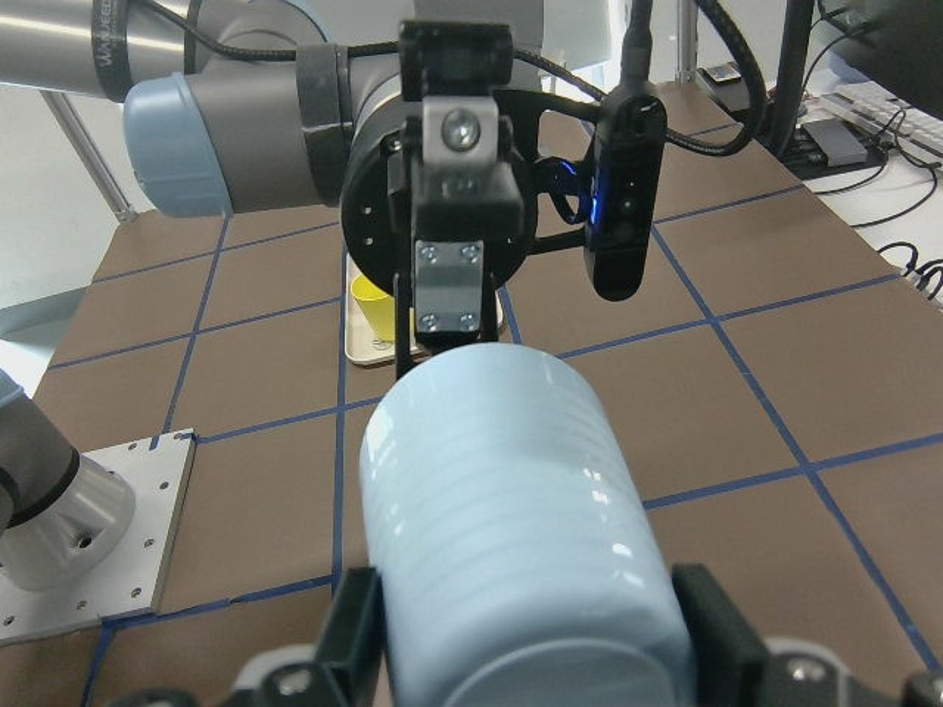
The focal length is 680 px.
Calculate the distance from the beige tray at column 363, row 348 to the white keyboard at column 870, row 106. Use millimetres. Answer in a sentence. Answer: I'd say 1001 mm.
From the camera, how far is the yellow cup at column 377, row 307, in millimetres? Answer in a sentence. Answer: Its depth is about 891 mm.
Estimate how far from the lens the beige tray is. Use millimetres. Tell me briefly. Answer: Roughly 937 mm.
